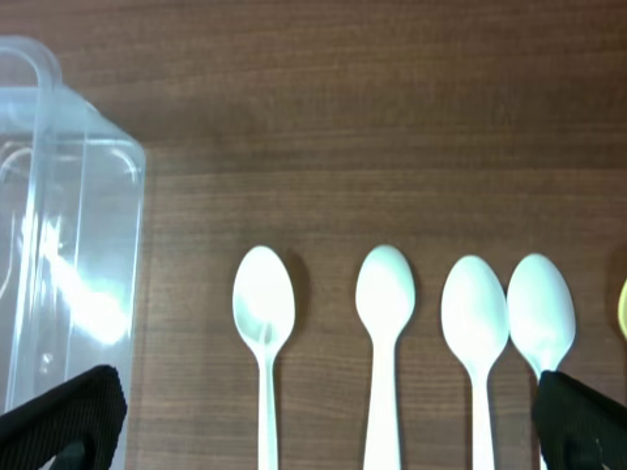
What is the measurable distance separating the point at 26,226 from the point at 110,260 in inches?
2.50

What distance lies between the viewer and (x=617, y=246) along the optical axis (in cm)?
23.8

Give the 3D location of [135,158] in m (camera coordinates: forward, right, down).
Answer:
(0.281, -0.117, -0.050)

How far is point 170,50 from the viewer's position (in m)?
0.288

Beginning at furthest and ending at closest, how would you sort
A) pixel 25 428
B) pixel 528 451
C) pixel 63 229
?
1. pixel 63 229
2. pixel 528 451
3. pixel 25 428

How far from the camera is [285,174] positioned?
0.268 meters

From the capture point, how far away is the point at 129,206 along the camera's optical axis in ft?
0.913

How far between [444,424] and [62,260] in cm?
25.9

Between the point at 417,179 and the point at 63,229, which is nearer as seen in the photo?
the point at 417,179

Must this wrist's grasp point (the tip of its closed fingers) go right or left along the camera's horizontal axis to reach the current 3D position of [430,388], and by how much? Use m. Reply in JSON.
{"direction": "right", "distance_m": 0.065}

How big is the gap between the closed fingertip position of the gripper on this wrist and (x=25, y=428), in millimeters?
56

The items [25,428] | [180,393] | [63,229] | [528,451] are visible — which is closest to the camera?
[25,428]

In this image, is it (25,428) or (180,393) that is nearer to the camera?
(25,428)

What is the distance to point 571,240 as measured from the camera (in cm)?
24.2

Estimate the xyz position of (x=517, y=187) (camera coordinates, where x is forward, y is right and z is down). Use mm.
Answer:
(249, 123, -29)

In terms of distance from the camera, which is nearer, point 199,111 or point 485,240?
point 485,240

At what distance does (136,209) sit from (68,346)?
97 mm

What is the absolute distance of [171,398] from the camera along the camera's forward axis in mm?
261

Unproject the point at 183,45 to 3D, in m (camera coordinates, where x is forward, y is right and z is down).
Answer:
(0.287, -0.087, -0.128)

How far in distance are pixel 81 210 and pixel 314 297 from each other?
164mm

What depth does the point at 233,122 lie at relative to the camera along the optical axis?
276mm

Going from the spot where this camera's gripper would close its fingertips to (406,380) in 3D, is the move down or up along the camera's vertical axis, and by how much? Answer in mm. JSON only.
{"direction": "down", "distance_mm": 50}

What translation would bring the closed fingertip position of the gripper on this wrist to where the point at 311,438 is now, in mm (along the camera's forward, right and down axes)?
(153, -4, 85)

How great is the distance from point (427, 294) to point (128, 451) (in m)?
0.205

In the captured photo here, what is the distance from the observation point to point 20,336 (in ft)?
0.913

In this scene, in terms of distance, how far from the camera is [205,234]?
27.0 centimetres

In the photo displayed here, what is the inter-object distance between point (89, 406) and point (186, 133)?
8.80 inches
